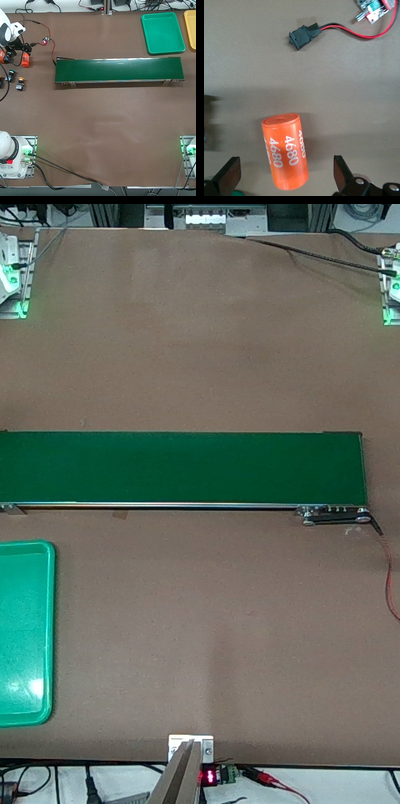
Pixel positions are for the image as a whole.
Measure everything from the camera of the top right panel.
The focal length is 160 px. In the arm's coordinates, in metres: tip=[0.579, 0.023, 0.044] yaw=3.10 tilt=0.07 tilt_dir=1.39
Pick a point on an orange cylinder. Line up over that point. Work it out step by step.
Orange cylinder: at (285, 151)
Where the gripper would land: (288, 154)
Offset right in the image ≈ -0.003 m
Offset up in the image ≈ 0.003 m
Image right, in the arm's axes = (cos(yaw), sin(yaw)) = (cos(3.10), sin(3.10)) = (-0.999, 0.042)
Image up, in the arm's axes = (-sin(yaw), cos(yaw)) = (-0.042, -0.999)
Move = offset right * image right + offset up * image up = -0.003 * (-0.999, 0.042) + 0.003 * (-0.042, -0.999) = (0.003, -0.003) m
Goal = tip + move = (0.579, 0.023) + (0.003, -0.003) = (0.582, 0.020) m
Distance to move = sqrt(0.003^2 + (-0.003)^2) = 0.004 m
Lined up before the move (within 0.02 m)? 0.004 < 0.02, so yes
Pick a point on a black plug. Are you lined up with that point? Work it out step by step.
Black plug: at (303, 35)
Where the gripper would land: (288, 154)
Offset right in the image ≈ 0.019 m
Offset up in the image ≈ 0.132 m
Image right, in the arm's axes = (cos(yaw), sin(yaw)) = (cos(3.10), sin(3.10)) = (-0.999, 0.042)
Image up, in the arm's axes = (-sin(yaw), cos(yaw)) = (-0.042, -0.999)
Move = offset right * image right + offset up * image up = 0.019 * (-0.999, 0.042) + 0.132 * (-0.042, -0.999) = (-0.025, -0.131) m
Goal = tip + move = (0.579, 0.023) + (-0.025, -0.131) = (0.554, -0.108) m
Distance to move = sqrt((-0.025)^2 + (-0.131)^2) = 0.133 m
Lined up (within 0.02 m)? 0.133 >= 0.02, so no
